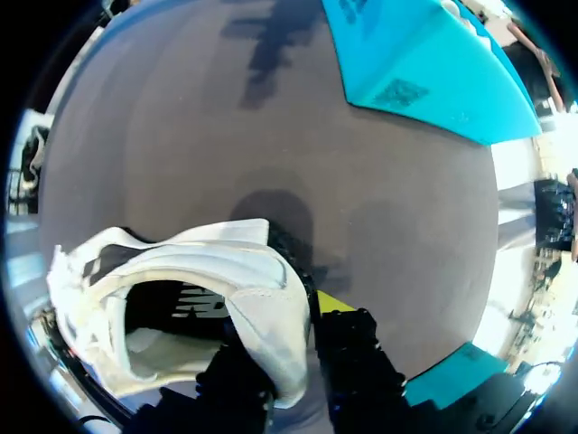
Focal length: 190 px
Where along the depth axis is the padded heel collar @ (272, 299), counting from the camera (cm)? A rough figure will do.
7 cm.

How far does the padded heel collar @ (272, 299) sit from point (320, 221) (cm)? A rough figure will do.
10 cm.

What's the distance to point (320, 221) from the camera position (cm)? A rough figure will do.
16 cm.

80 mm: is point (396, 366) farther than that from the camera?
Yep.

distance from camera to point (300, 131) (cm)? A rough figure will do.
16 cm.

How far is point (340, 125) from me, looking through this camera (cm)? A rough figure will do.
16 cm.

